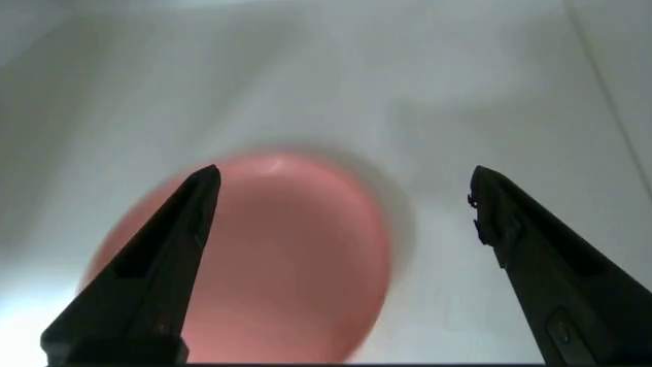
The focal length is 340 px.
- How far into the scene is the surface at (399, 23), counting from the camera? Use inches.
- 13.1 inches from the camera.
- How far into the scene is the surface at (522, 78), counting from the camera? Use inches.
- 9.9 inches from the camera.
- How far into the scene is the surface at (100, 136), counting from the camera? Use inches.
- 11.9 inches from the camera.
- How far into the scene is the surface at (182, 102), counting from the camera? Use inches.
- 12.3 inches from the camera.
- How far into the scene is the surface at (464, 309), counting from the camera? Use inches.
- 6.5 inches from the camera.
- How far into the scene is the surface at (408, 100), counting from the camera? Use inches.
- 10.4 inches from the camera.
